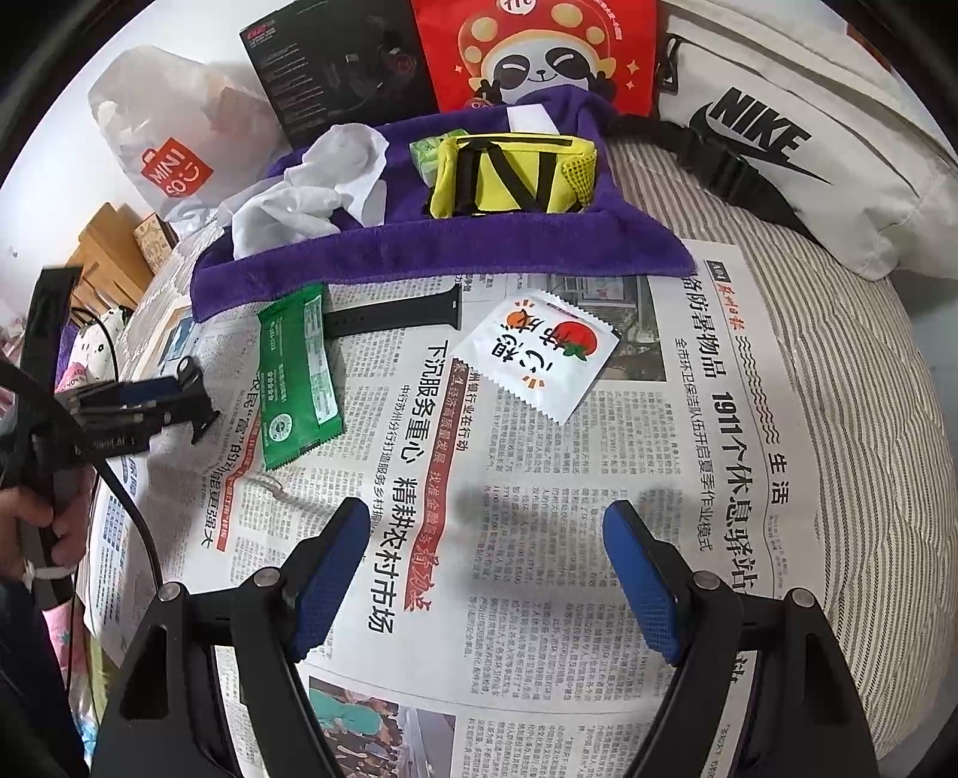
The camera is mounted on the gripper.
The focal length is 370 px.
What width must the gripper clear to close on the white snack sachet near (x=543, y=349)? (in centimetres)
6.4 cm
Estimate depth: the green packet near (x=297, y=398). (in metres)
0.192 m
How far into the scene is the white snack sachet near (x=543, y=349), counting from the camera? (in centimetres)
17.5 cm
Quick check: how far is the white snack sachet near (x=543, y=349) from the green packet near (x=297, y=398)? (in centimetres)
14.0 cm
